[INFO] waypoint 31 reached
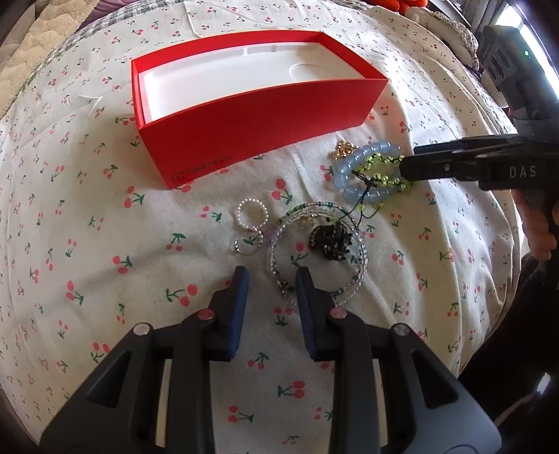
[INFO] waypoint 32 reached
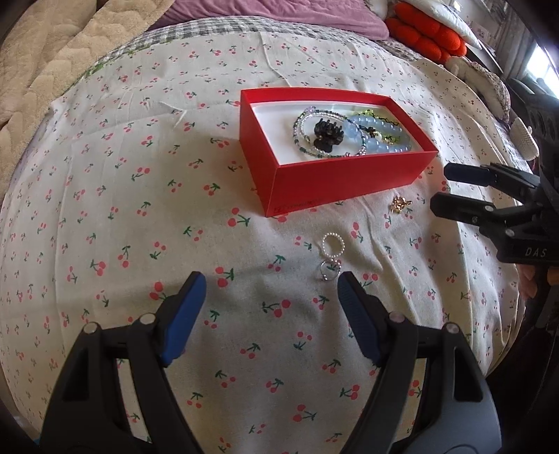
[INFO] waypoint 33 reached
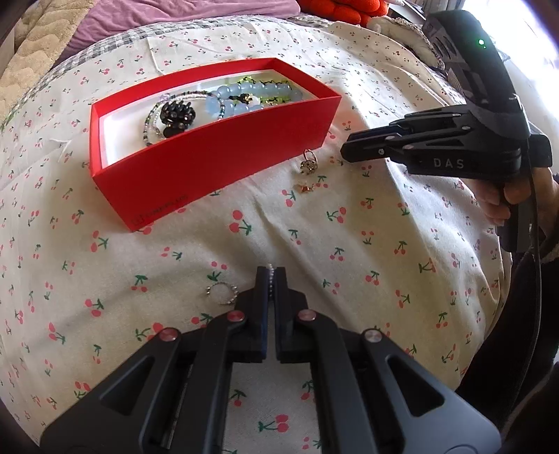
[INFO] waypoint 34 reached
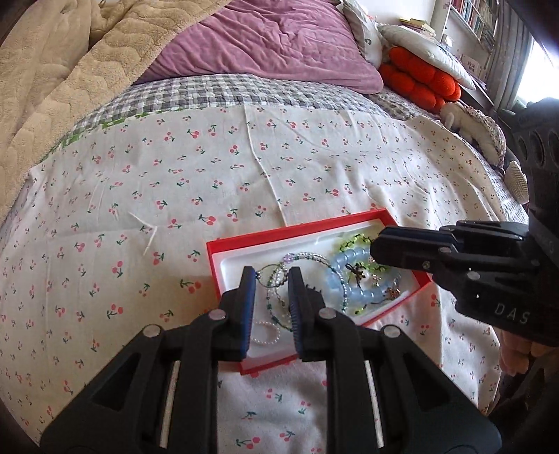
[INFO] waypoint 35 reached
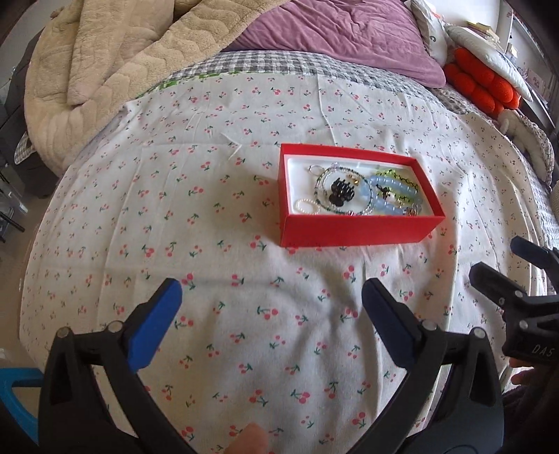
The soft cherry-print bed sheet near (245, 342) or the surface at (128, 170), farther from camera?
Of the pair the soft cherry-print bed sheet near (245, 342) and the surface at (128, 170), the one farther out is the surface at (128, 170).
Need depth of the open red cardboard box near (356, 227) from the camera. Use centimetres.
The camera depth at the open red cardboard box near (356, 227) is 18.5 cm.
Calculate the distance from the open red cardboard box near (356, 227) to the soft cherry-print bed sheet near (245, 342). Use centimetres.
The vector from the open red cardboard box near (356, 227) to the soft cherry-print bed sheet near (245, 342) has a length of 14.1 cm.
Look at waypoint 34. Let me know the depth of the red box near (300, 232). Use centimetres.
Along the camera's viewing axis, the red box near (300, 232) is 17.5 cm out.
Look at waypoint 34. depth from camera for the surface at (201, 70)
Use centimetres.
Seen from the camera, the surface at (201, 70) lies at a depth of 40.9 cm.
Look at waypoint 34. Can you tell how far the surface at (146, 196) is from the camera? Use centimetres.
The distance between the camera and the surface at (146, 196) comes out to 20.8 cm.
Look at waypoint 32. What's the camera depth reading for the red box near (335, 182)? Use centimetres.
The red box near (335, 182) is at a depth of 15.0 cm.
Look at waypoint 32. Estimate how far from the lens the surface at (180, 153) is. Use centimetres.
From the lens, the surface at (180, 153) is about 17.3 cm away.
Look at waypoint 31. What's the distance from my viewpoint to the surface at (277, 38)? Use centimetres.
In camera coordinates, the surface at (277, 38) has a depth of 14.2 cm.
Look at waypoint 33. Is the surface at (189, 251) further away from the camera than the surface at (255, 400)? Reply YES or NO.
YES
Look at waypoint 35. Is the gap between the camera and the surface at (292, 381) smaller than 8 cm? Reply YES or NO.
NO
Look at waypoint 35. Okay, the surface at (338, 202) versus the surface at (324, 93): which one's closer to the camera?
Comparing how far the surface at (338, 202) and the surface at (324, 93) are from the camera, the nearer is the surface at (338, 202).
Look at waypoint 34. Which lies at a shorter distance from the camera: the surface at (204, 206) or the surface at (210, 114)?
In the comparison between the surface at (204, 206) and the surface at (210, 114), the closer to the camera is the surface at (204, 206).
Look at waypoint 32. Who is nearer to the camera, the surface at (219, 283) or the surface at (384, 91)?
In the comparison between the surface at (219, 283) and the surface at (384, 91), the closer to the camera is the surface at (219, 283).
